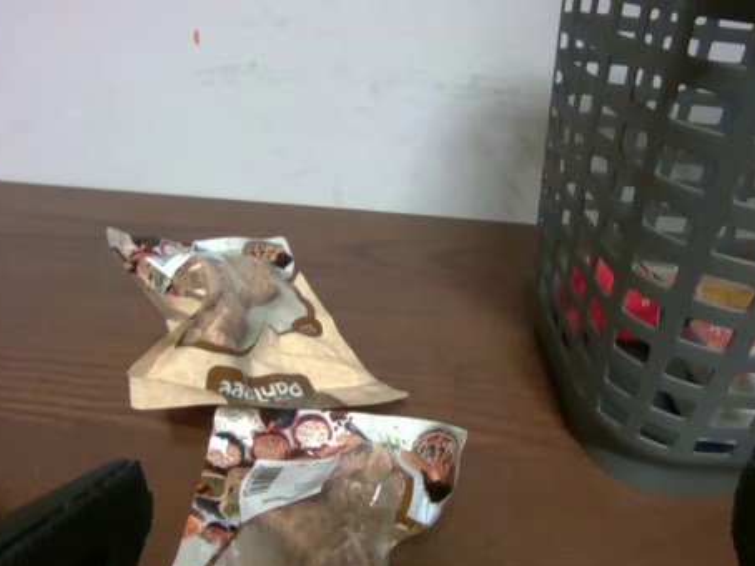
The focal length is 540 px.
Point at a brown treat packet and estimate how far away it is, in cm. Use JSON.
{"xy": [328, 483], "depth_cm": 24.7}
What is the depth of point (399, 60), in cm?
53.7
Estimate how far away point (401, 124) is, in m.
0.570
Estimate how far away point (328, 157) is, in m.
0.590
